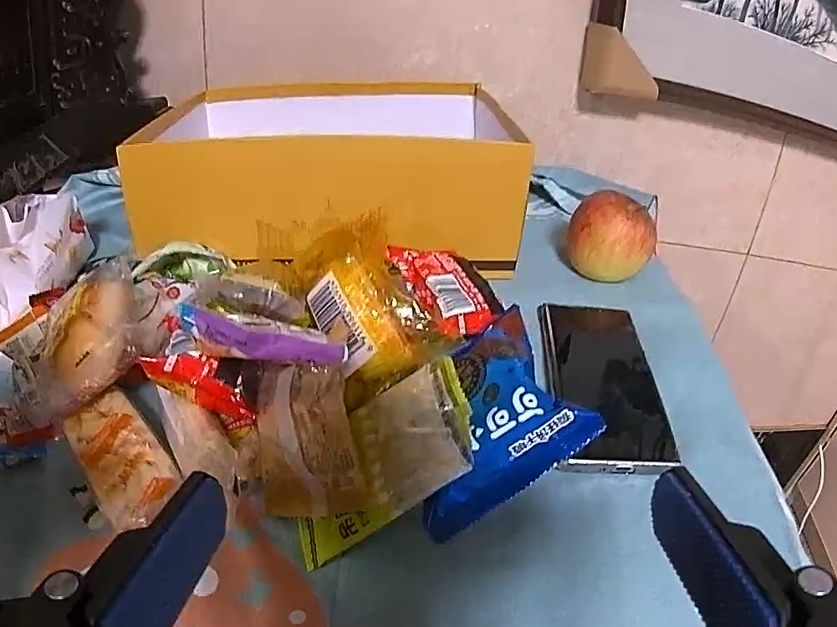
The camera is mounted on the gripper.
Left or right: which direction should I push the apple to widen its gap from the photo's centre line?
right
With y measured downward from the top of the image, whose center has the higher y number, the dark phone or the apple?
the dark phone
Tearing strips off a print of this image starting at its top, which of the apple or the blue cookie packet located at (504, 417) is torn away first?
the apple
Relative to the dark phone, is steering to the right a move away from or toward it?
toward
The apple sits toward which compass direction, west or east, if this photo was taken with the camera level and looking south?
west
